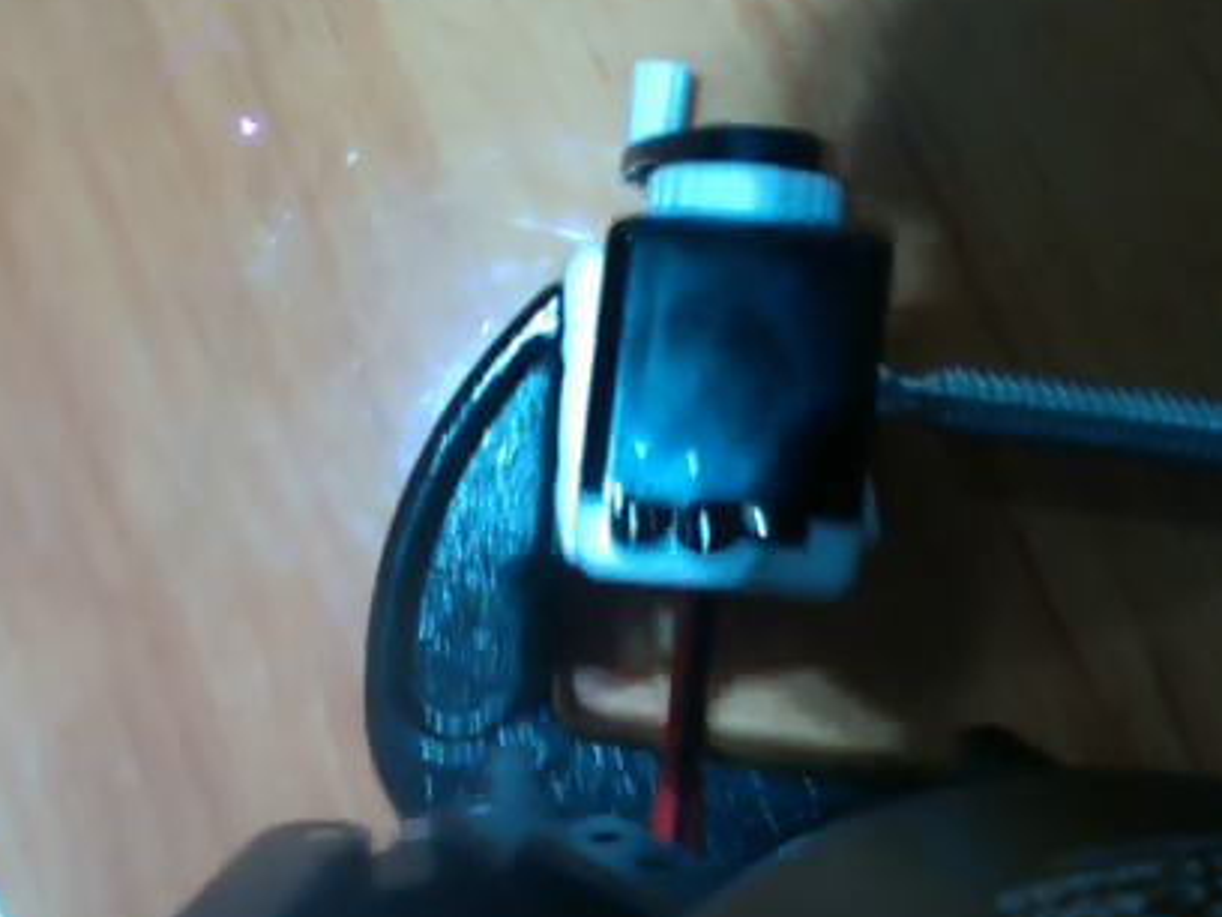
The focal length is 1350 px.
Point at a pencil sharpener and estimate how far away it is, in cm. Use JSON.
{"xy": [726, 295], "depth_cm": 20.8}
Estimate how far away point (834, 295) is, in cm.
20.7
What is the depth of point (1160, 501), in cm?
28.5
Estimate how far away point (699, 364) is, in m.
0.209
